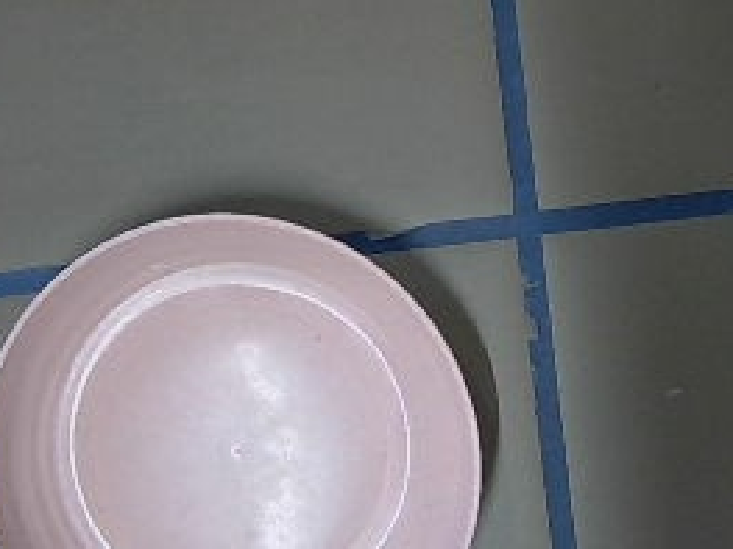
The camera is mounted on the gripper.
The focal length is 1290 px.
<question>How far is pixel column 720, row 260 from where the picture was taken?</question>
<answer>Maybe 51.1 centimeters.</answer>
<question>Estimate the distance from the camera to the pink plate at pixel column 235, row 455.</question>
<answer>The pink plate at pixel column 235, row 455 sits about 54.6 centimeters away.</answer>
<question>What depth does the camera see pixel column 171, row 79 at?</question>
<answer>52.9 centimeters.</answer>
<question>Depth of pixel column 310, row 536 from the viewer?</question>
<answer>Somewhere near 54.6 centimeters.</answer>
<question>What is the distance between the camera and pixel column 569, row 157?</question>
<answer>Its depth is about 51.3 centimeters.</answer>
